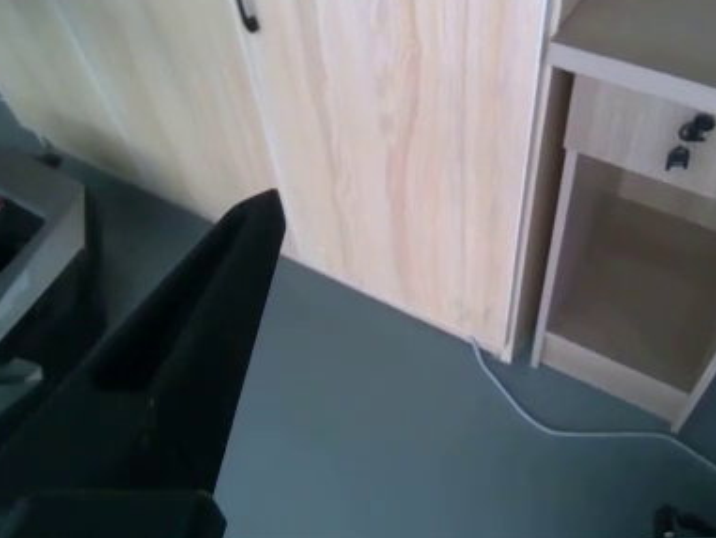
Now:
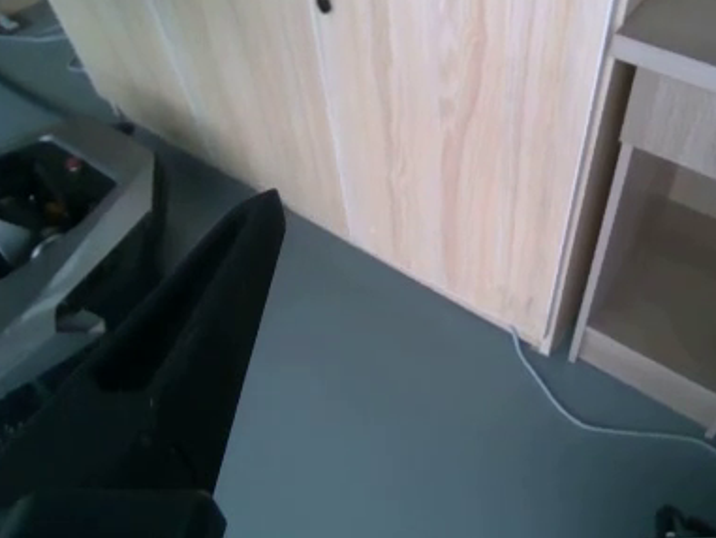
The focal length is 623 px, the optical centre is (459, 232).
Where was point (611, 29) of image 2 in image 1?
[546, 37]
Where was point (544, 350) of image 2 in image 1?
[505, 358]
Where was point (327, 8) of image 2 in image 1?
[255, 27]
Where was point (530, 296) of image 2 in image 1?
[487, 305]
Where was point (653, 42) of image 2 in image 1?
[589, 48]
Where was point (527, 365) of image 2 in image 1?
[489, 375]
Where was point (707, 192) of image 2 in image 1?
[654, 194]
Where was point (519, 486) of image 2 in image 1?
[490, 499]
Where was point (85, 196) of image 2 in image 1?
[11, 236]
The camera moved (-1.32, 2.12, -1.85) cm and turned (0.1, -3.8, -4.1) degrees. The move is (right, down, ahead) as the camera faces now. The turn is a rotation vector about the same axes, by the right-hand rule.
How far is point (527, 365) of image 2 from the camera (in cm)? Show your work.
Match in image 1: (489, 375)
Lens distortion: small
Without the rotation = (489, 375) rotated by (-0.1, 3.8, 4.1) degrees = (520, 380)
Parallax in y = 380 - 365 = 15 px
Pixels from centre = 380 - 232 = 148 px
Depth = (focal length * move down - pixels from centre * move ahead) / parallax = (623 * 2.12 - 148 * (-1.85)) / 15 = (1320.76 - (-273.8)) / 15 = 1594.56 / 15 = 106.3 cm
